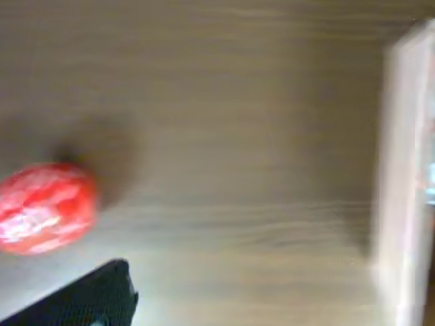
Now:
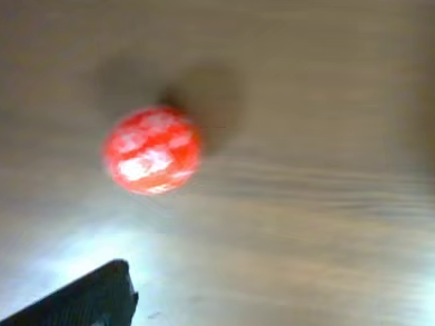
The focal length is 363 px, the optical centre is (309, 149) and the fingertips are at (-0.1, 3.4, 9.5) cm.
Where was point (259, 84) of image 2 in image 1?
[151, 131]
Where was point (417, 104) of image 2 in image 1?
[303, 133]
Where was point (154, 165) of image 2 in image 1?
[36, 222]
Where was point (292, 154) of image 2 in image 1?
[191, 195]
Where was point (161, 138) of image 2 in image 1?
[41, 195]
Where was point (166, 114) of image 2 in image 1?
[51, 170]
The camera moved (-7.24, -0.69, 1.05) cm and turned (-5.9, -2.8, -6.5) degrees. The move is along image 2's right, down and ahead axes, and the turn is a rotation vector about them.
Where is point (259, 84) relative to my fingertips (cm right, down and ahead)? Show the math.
In image 1: (151, 131)
Lens distortion: small
Without the rotation = (151, 131) rotated by (5.9, 2.8, 6.5) degrees = (175, 77)
Disparity in x = 175 − 259 = -84 px
Pixels from centre = 175 − 309 = -134 px
Depth = (focal length × move right − pixels from centre × move ahead) ÷ disparity = (363 × (-7.24) − (-134) × 1.05) ÷ (-84) = (-2628.12 − (-140.7)) ÷ (-84) = -2487.42 ÷ (-84) = 29.6 cm
Right of the camera = (x − centre x) × depth ÷ focal length = (259 − 309) × 29.6 ÷ 363 = -4.1 cm
Down from the camera = (y − centre y) × depth ÷ focal length = (84 − 149) × 29.6 ÷ 363 = -5.3 cm
From the fingertips = (right, down, depth) − fingertips = (-4.1, -5.3, 29.6) − (-0.1, 3.4, 9.5) = (-4.0, -8.7, 20.1) cm
Is that point where the fingertips would close? no
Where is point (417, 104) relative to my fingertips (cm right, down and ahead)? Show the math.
In image 1: (303, 133)
Lens distortion: small
Without the rotation = (303, 133) rotated by (5.9, 2.8, 6.5) degrees = (325, 96)
Disparity in x = 325 − 417 = -92 px
Pixels from centre = 325 − 309 = 16 px
Depth = (focal length × move right − pixels from centre × move ahead) ÷ disparity = (363 × (-7.24) − 16 × 1.05) ÷ (-92) = (-2628.12 − 16.8) ÷ (-92) = -2644.92 ÷ (-92) = 28.7 cm
Right of the camera ≈ 8.7 cm
Down from the camera ≈ -3.7 cm
From the fingertips = (right, down, depth) − fingertips = (8.7, -3.7, 28.7) − (-0.1, 3.4, 9.5) = (8.8, -7.1, 19.2) cm
Is that point where the fingertips would close? no
